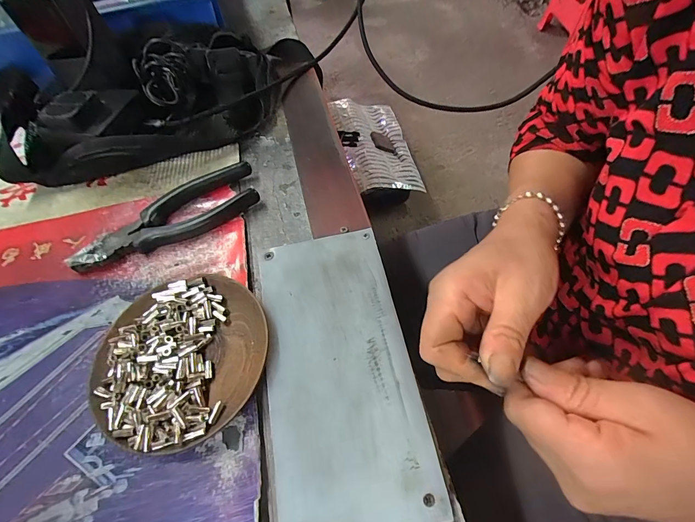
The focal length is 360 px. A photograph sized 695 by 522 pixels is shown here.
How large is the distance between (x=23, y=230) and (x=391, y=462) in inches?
14.71

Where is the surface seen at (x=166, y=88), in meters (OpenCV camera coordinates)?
(-0.179, -0.170, 0.352)

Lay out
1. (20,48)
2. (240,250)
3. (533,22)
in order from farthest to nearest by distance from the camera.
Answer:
(533,22) → (20,48) → (240,250)

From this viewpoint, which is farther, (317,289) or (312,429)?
(317,289)

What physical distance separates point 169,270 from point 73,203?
0.141 m

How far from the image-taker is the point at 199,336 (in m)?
0.248

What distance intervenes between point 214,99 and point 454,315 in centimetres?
32.8

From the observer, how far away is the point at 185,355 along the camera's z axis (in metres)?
0.239

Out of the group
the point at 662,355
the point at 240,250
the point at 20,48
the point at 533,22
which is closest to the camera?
the point at 662,355

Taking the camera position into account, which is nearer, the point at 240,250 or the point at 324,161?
the point at 240,250

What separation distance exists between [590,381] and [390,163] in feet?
3.273

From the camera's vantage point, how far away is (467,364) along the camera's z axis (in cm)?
19.9

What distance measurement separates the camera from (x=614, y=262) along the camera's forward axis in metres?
0.220

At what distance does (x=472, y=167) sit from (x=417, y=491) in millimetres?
1188

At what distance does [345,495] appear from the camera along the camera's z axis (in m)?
0.195

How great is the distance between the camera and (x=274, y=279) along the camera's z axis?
0.272m

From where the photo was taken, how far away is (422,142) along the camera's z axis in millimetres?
1254

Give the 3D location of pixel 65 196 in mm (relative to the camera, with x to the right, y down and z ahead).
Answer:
(-276, -63, 349)

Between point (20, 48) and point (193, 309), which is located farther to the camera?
point (20, 48)

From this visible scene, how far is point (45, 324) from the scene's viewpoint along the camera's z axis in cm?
27.4

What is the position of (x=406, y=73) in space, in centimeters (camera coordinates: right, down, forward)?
(24.9, -79.2, 150.5)

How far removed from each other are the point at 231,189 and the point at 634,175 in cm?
30.7

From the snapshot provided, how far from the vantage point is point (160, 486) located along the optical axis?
211 mm
